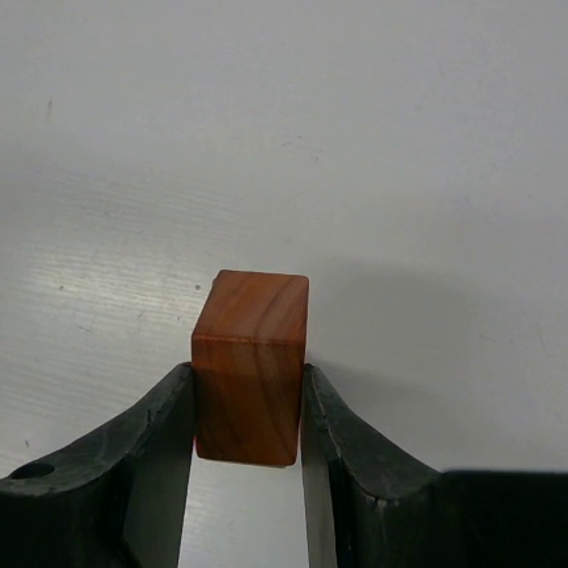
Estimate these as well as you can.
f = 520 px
Based on the photo, the length of the reddish-brown wood block at [250, 358] is estimated at 5.8 cm.
The span of the reddish-brown wood block at [250, 358] from edge to edge is 2.9 cm.
